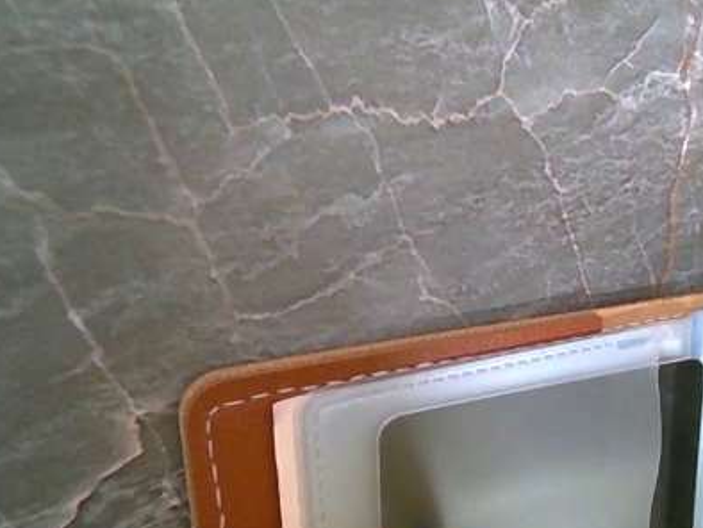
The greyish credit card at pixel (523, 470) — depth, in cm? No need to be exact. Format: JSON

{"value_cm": 10}

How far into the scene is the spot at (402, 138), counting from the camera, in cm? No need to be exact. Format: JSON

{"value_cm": 8}

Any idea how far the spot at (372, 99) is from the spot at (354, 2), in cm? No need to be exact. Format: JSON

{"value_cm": 1}

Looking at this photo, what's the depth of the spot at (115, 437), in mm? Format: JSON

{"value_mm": 77}

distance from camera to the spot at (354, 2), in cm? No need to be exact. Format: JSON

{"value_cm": 8}

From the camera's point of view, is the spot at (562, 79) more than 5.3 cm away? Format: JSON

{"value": true}

